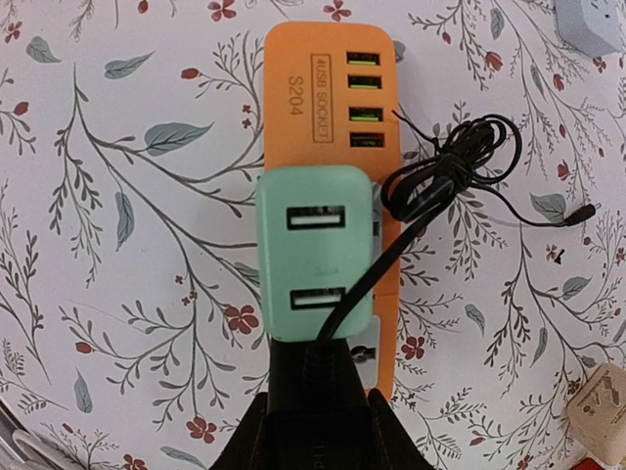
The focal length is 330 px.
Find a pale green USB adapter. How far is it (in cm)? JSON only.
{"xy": [314, 210], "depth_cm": 7.7}
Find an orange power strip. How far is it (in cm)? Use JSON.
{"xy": [331, 78], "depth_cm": 11.1}
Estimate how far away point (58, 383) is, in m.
0.14
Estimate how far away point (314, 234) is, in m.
0.08
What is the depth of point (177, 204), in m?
0.14
